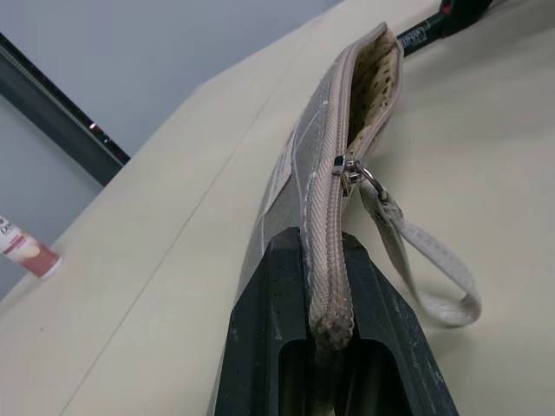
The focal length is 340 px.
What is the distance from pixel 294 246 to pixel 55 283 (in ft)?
1.540

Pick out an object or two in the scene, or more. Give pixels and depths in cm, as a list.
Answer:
- zipper slider [344, 167]: 8.5 cm

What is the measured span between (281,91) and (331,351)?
0.432m

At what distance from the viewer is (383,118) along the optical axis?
0.130 meters

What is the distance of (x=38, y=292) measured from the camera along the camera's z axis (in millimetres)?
449

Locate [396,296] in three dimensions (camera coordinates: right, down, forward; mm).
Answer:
(24, 17, 67)

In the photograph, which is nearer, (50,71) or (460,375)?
(460,375)

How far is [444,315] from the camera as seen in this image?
11.5 centimetres

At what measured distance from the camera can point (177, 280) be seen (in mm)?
264

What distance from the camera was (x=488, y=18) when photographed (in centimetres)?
26.4

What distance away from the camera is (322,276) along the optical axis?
0.216 feet

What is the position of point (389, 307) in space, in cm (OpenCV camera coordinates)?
(2.1, 1.8, 6.4)

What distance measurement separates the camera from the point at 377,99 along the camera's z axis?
14.0cm

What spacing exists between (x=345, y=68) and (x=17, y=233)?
49.4 cm

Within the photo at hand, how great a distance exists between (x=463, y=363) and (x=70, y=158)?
39.83 inches

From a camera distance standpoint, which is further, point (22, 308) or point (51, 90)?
point (51, 90)

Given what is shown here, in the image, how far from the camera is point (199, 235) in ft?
0.969

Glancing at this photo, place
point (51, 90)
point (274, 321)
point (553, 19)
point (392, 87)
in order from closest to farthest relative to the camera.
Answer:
point (274, 321), point (392, 87), point (553, 19), point (51, 90)
